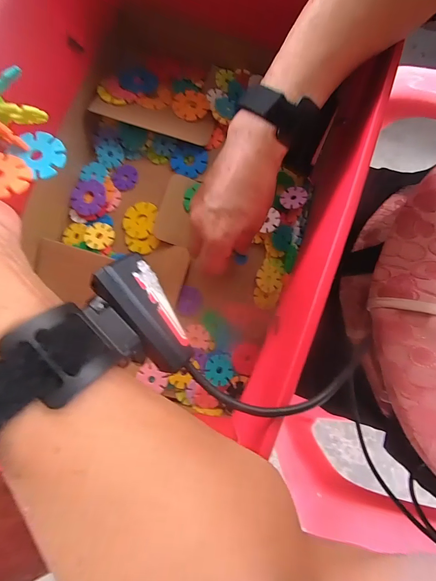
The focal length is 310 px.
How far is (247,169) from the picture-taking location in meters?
0.229

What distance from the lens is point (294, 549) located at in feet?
0.472

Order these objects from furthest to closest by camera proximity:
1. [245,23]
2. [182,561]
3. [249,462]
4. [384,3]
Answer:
[245,23] > [384,3] > [249,462] > [182,561]

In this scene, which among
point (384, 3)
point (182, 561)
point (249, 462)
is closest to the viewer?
point (182, 561)

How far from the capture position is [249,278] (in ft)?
1.158

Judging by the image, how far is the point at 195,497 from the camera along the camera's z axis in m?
0.128

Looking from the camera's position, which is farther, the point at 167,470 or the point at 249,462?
the point at 249,462

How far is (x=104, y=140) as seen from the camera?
365mm

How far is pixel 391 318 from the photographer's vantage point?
0.232 meters

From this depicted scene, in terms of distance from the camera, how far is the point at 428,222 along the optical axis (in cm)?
22.8

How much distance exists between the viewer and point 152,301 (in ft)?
0.596

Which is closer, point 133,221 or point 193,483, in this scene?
point 193,483

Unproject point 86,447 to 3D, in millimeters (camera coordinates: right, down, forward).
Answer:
(-47, 56, 128)

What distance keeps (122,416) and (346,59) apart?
26.7 centimetres

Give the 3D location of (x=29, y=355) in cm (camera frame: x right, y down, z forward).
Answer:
(-6.8, 2.2, 12.7)

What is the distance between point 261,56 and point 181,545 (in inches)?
17.17

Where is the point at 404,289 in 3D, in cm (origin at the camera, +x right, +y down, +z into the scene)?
(15.0, -0.3, 23.0)

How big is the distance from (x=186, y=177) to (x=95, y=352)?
0.266m

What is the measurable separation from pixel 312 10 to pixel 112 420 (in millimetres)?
281

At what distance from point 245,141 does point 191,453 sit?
0.675 ft

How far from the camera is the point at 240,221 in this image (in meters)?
0.248

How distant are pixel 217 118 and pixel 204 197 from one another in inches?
6.09
